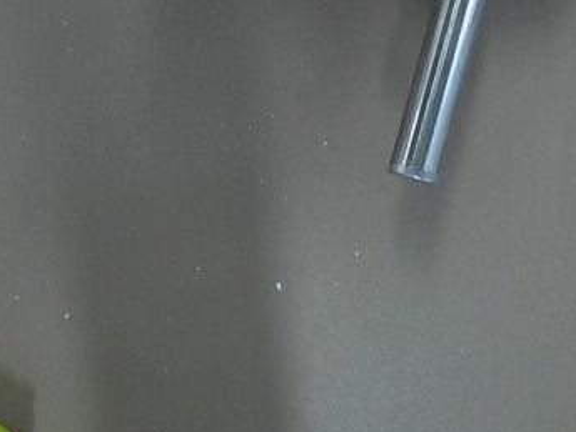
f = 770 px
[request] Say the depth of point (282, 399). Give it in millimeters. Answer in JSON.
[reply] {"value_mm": 350}
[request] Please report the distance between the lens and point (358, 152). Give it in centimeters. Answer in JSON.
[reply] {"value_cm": 33.3}
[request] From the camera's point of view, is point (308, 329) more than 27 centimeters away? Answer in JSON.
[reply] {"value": true}
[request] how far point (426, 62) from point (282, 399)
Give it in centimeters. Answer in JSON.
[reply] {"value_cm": 16.4}
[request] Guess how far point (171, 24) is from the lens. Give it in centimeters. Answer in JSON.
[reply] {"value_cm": 33.4}
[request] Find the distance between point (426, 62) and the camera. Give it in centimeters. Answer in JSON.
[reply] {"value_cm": 27.7}
